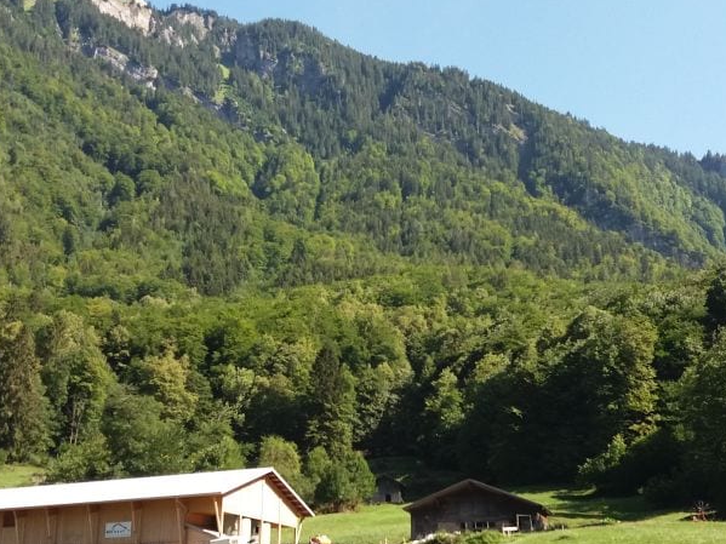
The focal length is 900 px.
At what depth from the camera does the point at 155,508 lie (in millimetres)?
56524

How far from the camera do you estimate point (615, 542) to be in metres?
40.3

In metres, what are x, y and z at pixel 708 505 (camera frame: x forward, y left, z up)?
(66.82, -26.49, -17.96)

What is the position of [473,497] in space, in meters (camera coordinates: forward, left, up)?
(66.45, -8.34, -17.12)

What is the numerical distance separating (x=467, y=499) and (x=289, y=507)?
13471 mm

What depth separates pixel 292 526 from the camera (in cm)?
6874

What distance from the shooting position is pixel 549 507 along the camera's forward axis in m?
71.5

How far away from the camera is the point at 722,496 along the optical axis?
6247 centimetres

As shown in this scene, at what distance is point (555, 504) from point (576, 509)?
4823mm

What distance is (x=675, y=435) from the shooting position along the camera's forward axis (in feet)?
247

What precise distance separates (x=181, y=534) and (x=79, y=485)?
39.8 feet

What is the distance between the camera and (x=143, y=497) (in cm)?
5487

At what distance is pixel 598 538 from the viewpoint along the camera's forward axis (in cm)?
4193

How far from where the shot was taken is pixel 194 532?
55886 mm

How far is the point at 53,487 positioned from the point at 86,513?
26.0 feet

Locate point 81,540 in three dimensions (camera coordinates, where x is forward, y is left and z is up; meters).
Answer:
(57.17, 18.27, -17.52)
